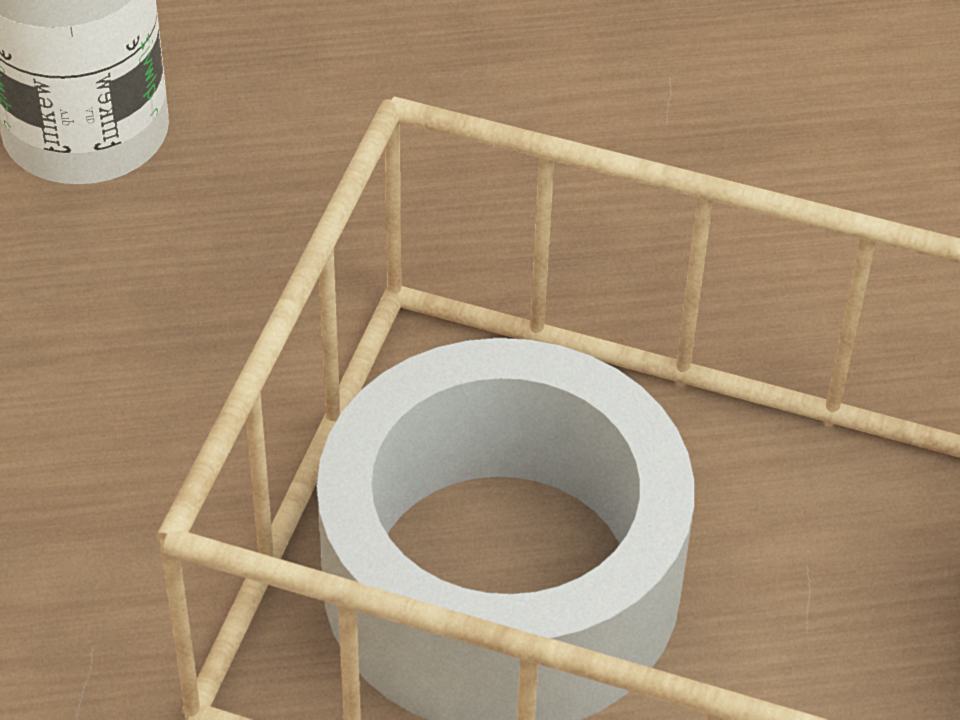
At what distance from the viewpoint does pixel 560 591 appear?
25.84 inches

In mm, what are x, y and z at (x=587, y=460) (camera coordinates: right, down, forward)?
(32, 30, 718)

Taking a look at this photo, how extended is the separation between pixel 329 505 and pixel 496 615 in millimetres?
59

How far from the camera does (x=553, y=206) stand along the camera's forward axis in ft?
2.671

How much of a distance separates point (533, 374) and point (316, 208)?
0.457 feet

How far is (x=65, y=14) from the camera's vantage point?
29.84 inches

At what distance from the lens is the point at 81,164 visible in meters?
0.810

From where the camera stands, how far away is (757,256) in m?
0.801

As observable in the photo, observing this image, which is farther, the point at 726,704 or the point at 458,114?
the point at 458,114

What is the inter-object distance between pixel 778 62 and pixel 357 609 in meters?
0.338

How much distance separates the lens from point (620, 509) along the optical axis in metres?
0.715

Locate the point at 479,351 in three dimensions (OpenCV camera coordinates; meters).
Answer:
(0.000, -0.003, 0.710)

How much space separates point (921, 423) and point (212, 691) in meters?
0.239

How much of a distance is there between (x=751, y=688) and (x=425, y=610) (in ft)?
0.447

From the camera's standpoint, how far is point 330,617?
0.701 meters

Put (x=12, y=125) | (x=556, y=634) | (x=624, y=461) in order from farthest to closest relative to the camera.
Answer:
(x=12, y=125) → (x=624, y=461) → (x=556, y=634)

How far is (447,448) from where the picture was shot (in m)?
0.723

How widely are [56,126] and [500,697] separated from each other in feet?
0.847

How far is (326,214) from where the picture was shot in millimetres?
684

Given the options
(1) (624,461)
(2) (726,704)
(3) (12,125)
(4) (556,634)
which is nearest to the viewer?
(2) (726,704)

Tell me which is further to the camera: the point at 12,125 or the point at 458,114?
the point at 12,125

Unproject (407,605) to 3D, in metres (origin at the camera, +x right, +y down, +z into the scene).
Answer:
(-0.018, 0.061, 0.599)

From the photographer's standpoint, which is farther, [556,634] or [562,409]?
[562,409]
